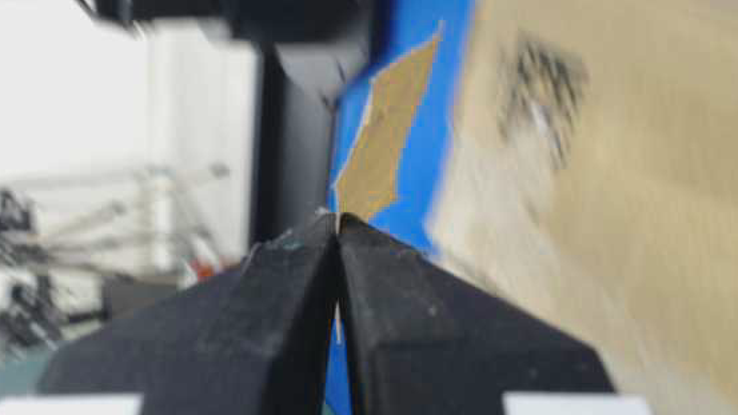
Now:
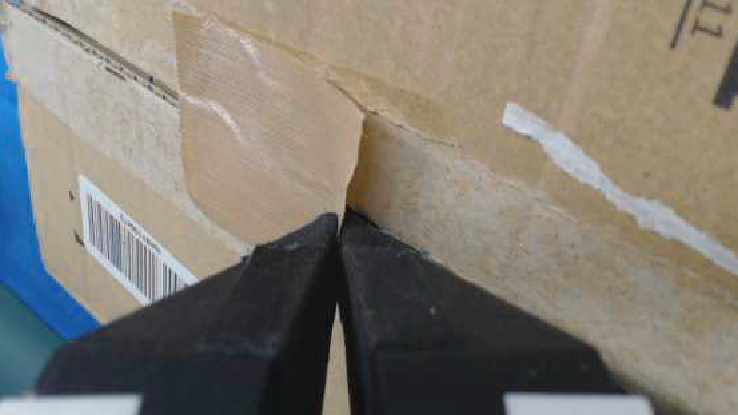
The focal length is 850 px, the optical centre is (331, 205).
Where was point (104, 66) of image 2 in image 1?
hidden
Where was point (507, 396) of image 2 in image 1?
on the gripper
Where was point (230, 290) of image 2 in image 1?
on the gripper
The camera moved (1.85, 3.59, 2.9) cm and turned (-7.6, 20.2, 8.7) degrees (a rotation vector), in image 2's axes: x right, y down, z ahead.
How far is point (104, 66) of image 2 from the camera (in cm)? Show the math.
Same point in image 1: hidden, so can't triangulate
Depth ~ 21.7 cm
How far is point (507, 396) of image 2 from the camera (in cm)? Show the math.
Same point in image 1: it moves with the camera, so can't triangulate
Depth ~ 7.0 cm
